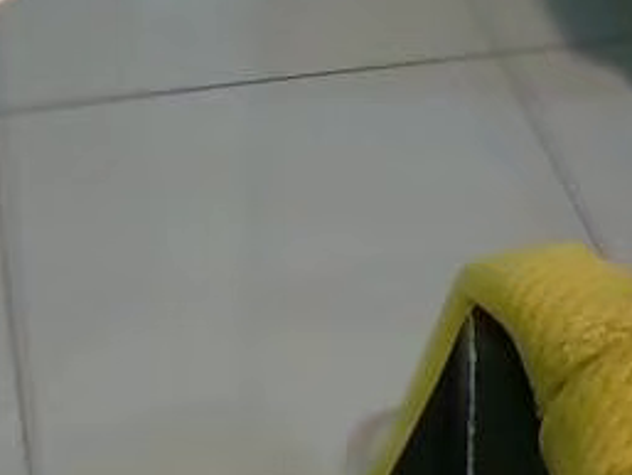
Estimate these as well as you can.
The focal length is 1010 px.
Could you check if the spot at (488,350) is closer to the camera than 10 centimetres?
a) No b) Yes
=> b) Yes
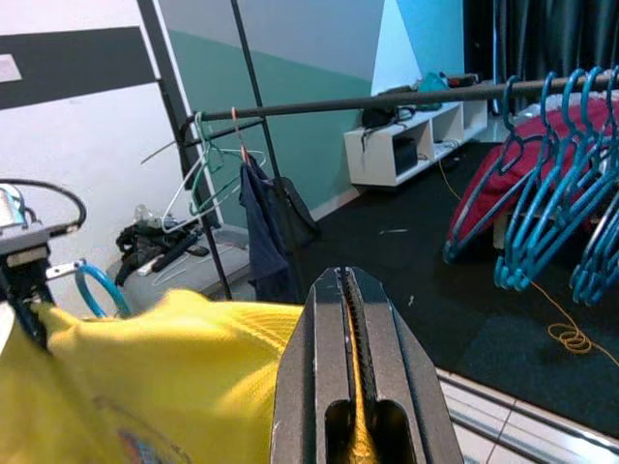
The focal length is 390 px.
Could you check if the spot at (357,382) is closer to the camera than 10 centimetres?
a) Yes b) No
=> a) Yes
